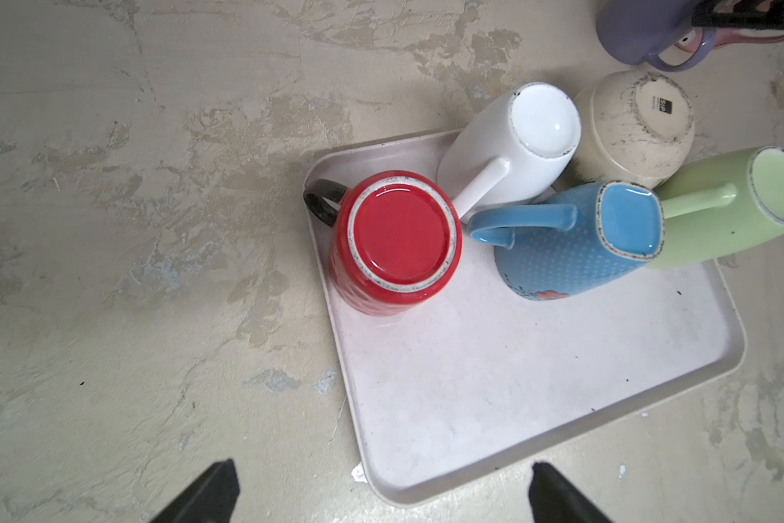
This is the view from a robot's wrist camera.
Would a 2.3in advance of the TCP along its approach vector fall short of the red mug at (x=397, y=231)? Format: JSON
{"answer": true}
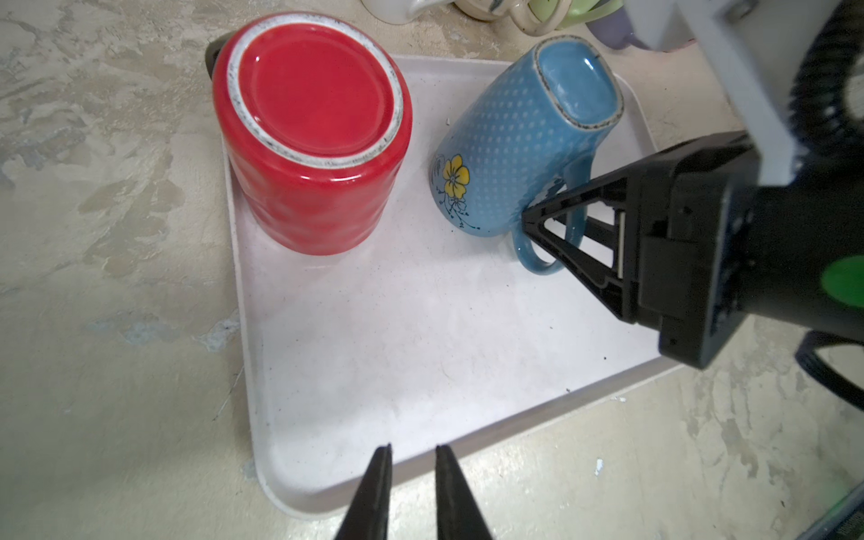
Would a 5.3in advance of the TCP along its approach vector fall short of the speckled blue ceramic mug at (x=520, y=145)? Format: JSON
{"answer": false}
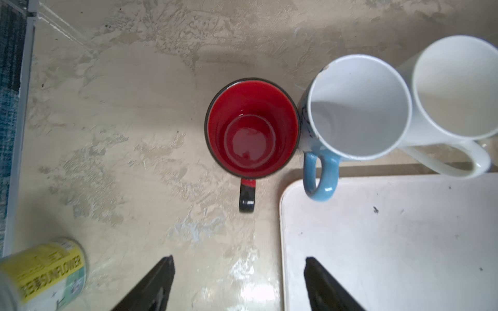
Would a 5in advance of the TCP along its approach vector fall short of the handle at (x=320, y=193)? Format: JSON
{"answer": false}
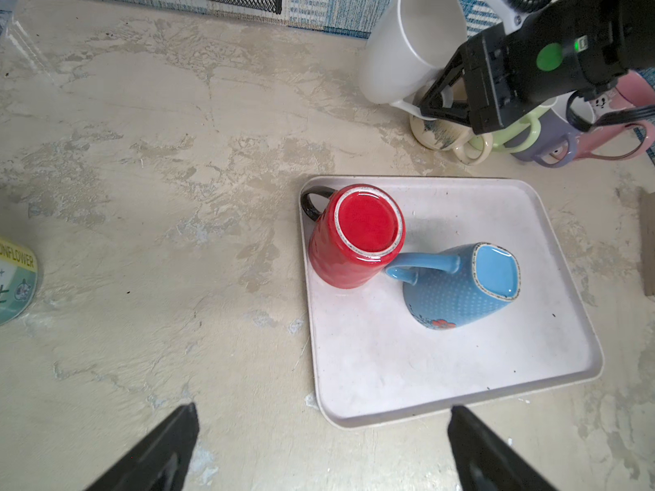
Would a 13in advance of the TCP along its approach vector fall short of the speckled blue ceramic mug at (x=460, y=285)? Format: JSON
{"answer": false}
